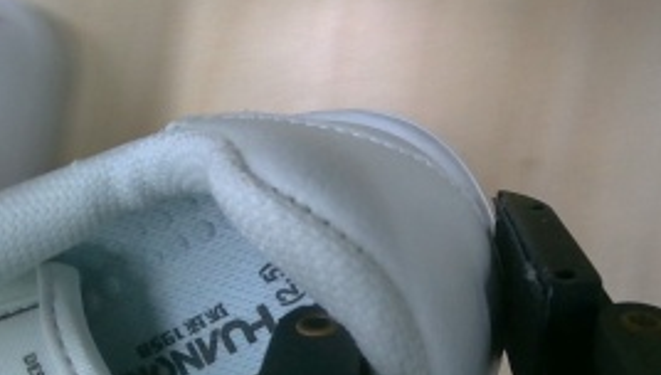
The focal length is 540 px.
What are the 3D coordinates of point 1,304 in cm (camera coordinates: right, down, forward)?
(-6.1, 2.2, 10.8)

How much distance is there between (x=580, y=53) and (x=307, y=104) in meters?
0.10

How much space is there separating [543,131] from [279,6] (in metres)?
0.10

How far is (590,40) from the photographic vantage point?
17.0 cm

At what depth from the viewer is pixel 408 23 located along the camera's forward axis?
18.3 centimetres

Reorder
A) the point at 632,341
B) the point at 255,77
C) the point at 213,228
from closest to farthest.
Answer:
the point at 632,341
the point at 213,228
the point at 255,77

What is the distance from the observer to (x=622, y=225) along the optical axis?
16.7cm

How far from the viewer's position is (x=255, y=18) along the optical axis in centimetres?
19.5

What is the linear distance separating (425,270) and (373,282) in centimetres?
1.1

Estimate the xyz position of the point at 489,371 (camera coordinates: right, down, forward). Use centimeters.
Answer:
(2.7, 3.1, 8.7)

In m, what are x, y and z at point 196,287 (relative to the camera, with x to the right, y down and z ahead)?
(-0.031, 0.023, 0.127)

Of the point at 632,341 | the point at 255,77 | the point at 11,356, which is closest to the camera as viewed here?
the point at 632,341

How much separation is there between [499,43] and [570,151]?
0.04 metres

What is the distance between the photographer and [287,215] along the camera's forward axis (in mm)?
77

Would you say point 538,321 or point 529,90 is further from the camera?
point 529,90

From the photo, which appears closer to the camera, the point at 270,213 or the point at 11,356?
the point at 270,213

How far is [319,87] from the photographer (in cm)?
19.0

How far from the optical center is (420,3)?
18.2 centimetres

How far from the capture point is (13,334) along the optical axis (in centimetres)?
10.6

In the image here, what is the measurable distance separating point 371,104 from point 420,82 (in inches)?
0.73

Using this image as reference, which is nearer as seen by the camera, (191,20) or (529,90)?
(529,90)

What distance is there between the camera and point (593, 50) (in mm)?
170

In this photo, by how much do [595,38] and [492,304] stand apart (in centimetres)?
12.1
